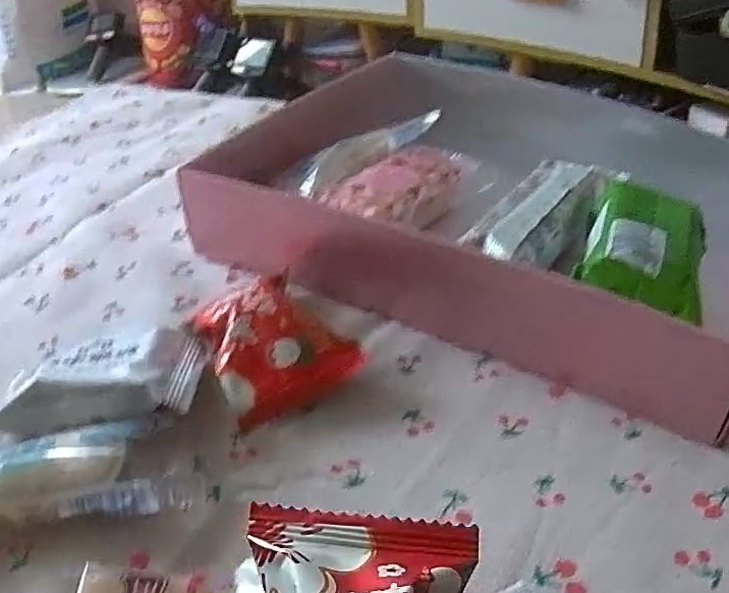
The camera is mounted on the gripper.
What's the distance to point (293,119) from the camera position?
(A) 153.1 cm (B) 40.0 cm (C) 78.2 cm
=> B
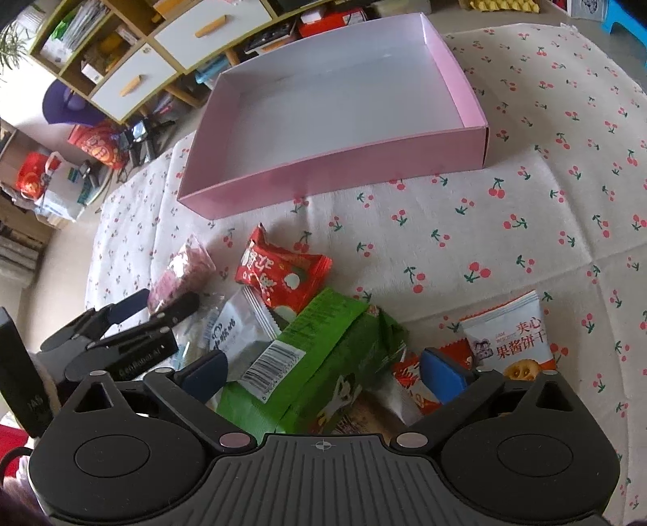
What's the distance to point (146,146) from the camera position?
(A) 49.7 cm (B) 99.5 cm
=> B
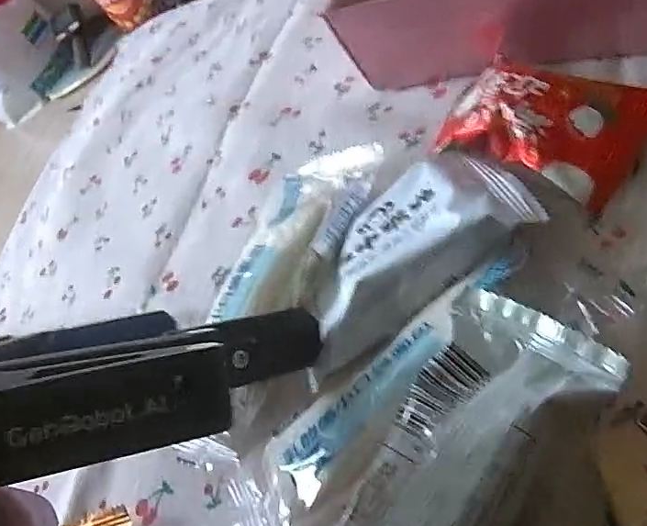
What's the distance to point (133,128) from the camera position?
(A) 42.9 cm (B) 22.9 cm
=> A
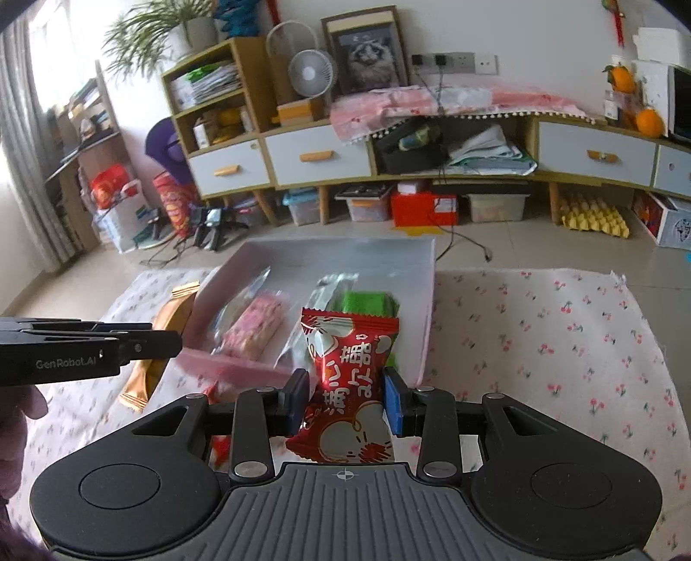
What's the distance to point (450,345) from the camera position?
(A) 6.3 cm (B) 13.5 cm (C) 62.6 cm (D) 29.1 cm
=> D
